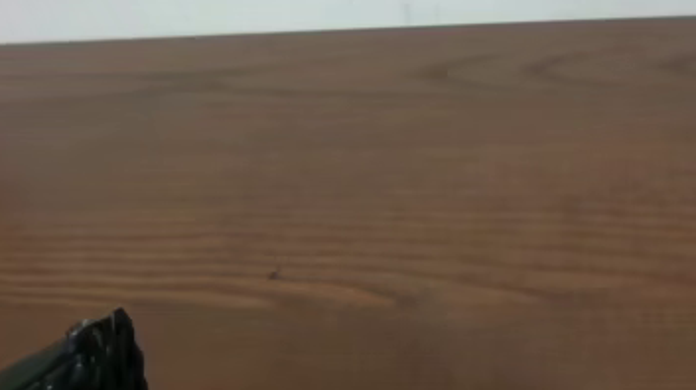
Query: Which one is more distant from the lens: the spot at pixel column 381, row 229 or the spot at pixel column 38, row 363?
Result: The spot at pixel column 381, row 229
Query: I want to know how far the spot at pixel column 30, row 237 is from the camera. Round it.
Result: Roughly 0.41 m
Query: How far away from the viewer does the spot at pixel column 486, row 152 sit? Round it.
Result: Roughly 0.42 m
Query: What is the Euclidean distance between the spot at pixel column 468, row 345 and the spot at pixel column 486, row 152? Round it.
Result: Roughly 0.16 m
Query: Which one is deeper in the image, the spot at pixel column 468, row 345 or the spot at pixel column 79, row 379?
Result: The spot at pixel column 468, row 345
